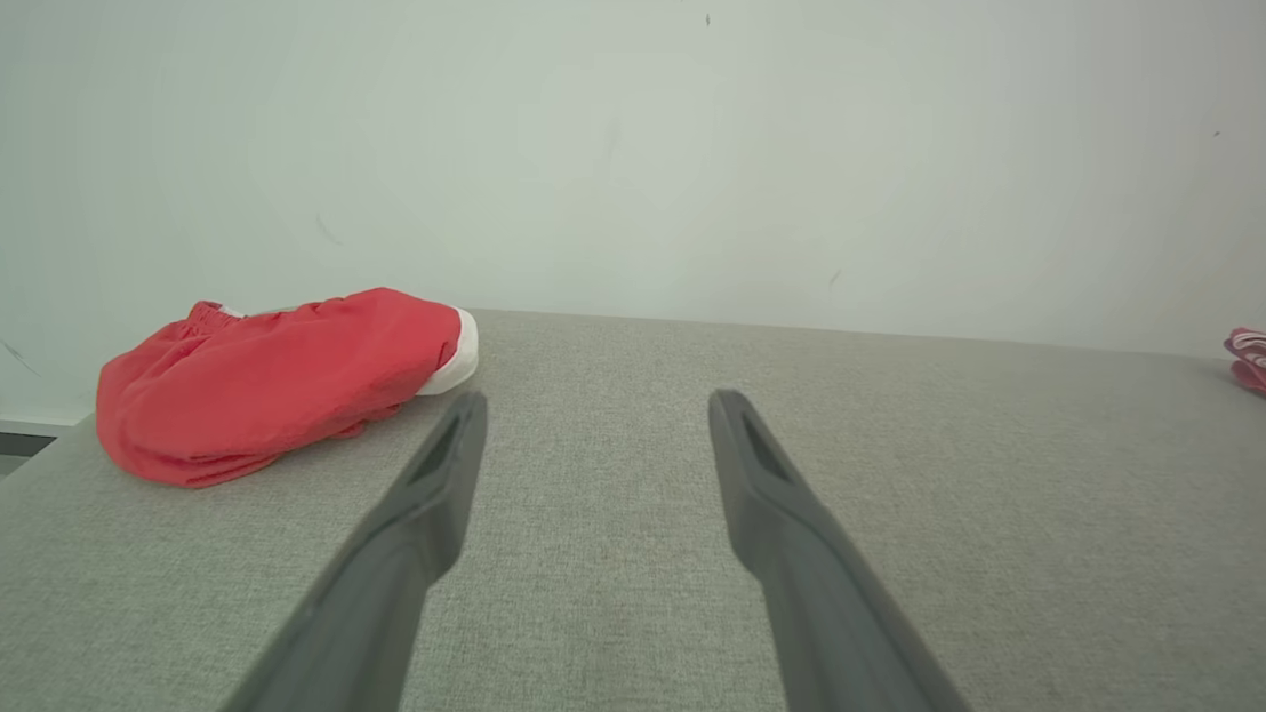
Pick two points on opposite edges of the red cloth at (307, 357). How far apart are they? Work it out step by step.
Physical size ~ 19.6 cm
Opposite edges: (98, 433), (450, 306)
Size in pixels = sqrt((450 - 98)**2 + (433 - 306)**2) = 374 px
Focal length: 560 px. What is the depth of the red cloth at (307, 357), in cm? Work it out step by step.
Distance = focal length * physical size / size in pixels = 560 * 19.6 / 374 = 29.3 cm
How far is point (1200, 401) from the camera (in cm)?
41.0
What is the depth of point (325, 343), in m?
0.300
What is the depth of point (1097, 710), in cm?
19.7
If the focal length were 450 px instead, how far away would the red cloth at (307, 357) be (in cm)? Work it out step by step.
Distance = focal length * physical size / size in pixels = 450 * 19.6 / 374 = 23.6 cm
